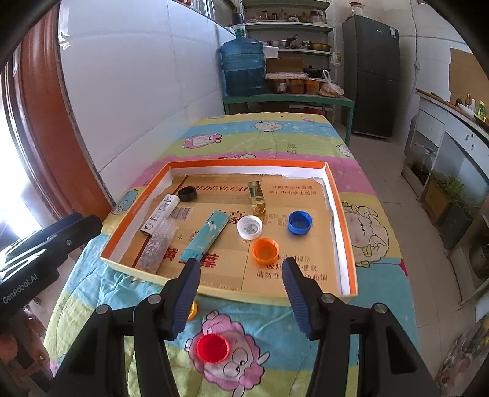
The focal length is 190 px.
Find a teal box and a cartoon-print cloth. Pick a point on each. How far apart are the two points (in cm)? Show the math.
Teal box: pixel (206, 235), depth ~ 22.5 cm
Cartoon-print cloth: pixel (275, 134), depth ~ 47.2 cm
Offset in the image plane ~ 27.5 cm
Depth offset = 47.2 - 22.5 = 24.7 cm
Total distance = sqrt(offset in the image plane**2 + depth offset**2) = sqrt(27.5**2 + 24.7**2) = 37.0 cm
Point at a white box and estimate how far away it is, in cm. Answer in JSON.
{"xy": [160, 214], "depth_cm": 26.0}
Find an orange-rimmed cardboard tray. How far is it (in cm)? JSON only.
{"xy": [340, 215], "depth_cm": 21.0}
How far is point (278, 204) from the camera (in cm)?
26.4
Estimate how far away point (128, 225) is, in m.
0.25
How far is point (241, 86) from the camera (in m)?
0.97
